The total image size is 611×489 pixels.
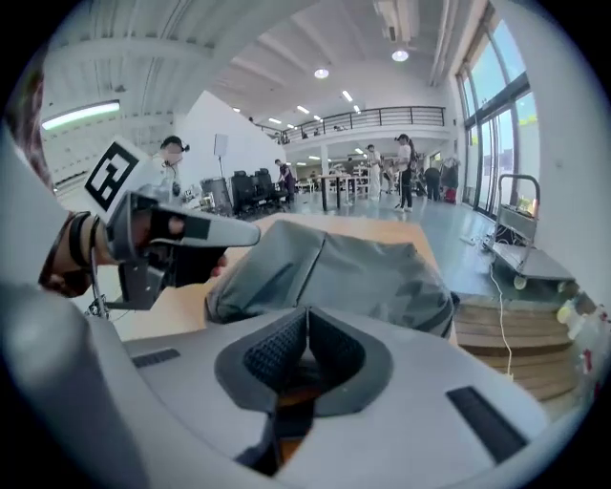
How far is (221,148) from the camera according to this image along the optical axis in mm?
2325

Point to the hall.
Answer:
(406, 173)

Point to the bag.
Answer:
(363, 272)

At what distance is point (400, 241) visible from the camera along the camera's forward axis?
525 mm
